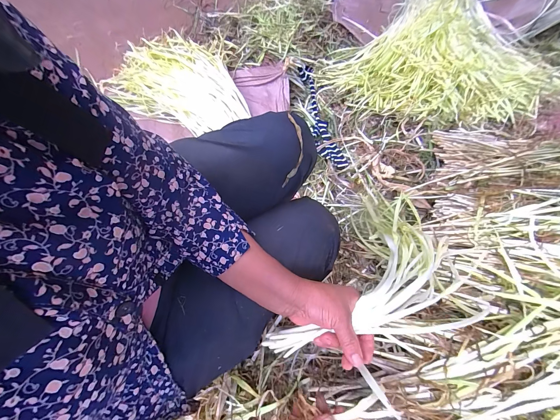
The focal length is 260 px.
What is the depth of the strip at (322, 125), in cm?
75.9
